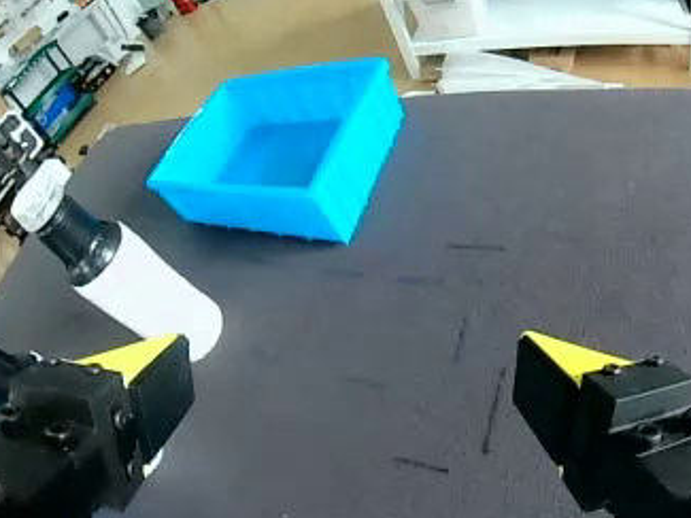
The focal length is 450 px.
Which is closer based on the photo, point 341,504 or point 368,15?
point 341,504

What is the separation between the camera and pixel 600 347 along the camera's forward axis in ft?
0.807

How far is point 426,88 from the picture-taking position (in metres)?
1.662

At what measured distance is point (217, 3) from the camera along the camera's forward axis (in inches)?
142.82

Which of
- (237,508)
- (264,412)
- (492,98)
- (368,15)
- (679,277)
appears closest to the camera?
(679,277)

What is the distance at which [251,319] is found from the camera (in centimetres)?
37.8

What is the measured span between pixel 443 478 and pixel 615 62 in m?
1.542

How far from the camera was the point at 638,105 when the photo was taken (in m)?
0.319

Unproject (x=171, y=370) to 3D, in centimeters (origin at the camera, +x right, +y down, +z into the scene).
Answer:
(-4.3, 2.9, 10.3)

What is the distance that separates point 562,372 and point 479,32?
161.9 cm

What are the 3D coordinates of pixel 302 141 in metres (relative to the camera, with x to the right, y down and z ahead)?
(-0.047, -0.129, 0.481)

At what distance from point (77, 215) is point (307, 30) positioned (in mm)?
2594

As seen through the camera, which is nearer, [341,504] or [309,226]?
[341,504]

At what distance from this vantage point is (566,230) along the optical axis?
0.299 m

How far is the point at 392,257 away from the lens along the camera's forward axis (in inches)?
13.90

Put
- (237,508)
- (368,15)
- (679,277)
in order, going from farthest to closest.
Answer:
1. (368,15)
2. (237,508)
3. (679,277)

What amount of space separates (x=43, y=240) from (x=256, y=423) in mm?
199

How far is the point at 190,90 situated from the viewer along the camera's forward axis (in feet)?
8.776

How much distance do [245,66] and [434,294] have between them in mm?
2581

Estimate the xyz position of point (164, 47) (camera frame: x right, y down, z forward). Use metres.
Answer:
(-1.671, -1.838, 3.500)

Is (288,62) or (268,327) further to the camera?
(288,62)

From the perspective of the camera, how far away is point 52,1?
10.645 ft

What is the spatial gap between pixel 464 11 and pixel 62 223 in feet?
4.895
